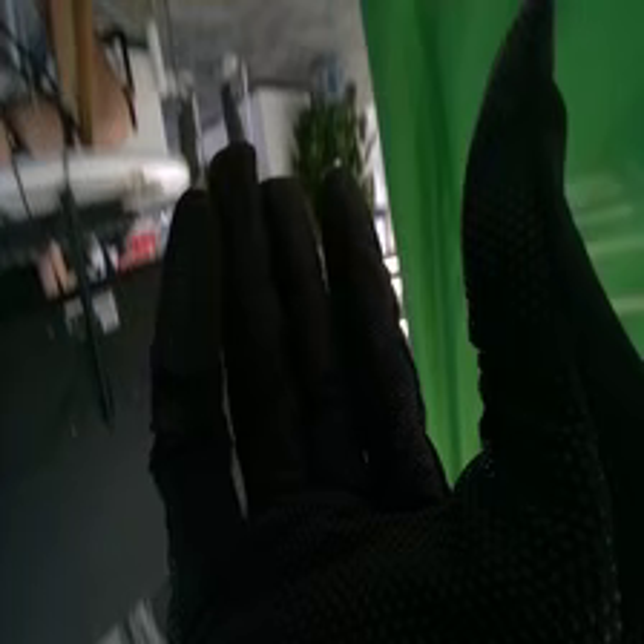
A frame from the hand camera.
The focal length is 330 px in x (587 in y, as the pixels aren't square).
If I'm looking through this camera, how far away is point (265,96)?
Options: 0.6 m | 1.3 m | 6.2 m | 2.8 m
2.8 m
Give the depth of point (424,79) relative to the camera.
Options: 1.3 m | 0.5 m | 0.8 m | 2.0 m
1.3 m
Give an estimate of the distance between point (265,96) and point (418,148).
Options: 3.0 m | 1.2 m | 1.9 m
1.9 m
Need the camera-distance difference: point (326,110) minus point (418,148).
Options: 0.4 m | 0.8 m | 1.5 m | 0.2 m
1.5 m
